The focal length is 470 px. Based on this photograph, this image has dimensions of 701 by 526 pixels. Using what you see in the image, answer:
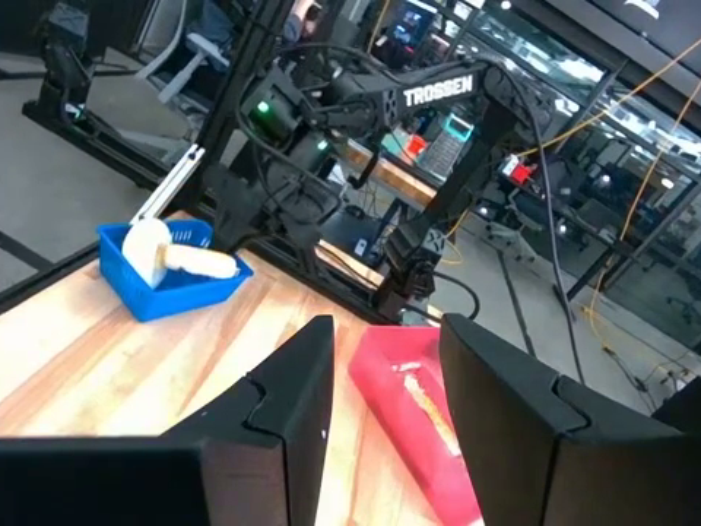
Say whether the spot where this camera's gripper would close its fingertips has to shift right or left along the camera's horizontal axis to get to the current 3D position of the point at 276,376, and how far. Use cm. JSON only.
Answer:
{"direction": "left", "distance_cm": 2.2}

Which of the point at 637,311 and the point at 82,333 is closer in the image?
the point at 82,333

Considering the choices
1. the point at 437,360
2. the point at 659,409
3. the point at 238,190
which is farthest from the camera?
the point at 659,409

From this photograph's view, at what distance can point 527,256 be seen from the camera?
4627 millimetres

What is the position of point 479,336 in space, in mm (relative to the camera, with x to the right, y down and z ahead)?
(25, 14, 93)

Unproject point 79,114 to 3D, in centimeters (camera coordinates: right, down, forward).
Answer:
(-42.4, -23.2, 74.3)

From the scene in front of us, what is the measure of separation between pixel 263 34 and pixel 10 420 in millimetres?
531

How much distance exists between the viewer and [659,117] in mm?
3551

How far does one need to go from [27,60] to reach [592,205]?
4.204 meters

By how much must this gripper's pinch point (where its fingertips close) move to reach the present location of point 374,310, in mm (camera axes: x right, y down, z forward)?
(28, 58, 662)

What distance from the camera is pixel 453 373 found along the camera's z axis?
0.099 meters

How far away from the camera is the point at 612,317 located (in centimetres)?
416.7

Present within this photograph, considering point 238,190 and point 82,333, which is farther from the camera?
point 238,190

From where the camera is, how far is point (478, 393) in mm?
86

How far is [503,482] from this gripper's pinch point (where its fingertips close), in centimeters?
3.9

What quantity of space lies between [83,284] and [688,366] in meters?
4.813

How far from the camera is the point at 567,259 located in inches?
162.18

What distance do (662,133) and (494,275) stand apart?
1.656 m

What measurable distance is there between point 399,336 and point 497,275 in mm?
3652

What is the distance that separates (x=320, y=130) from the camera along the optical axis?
1.773 feet

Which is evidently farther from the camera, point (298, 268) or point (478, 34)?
point (478, 34)

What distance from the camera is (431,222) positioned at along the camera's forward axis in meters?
0.704

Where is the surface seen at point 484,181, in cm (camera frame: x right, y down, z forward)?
(18.7, -11.3, 66.7)

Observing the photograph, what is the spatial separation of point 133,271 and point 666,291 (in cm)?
454.2

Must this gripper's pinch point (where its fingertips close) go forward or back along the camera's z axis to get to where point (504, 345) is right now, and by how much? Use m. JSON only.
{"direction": "back", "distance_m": 0.020}

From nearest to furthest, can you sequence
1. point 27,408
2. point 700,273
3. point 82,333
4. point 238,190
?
point 27,408 → point 82,333 → point 238,190 → point 700,273

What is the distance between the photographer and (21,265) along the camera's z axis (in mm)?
1660
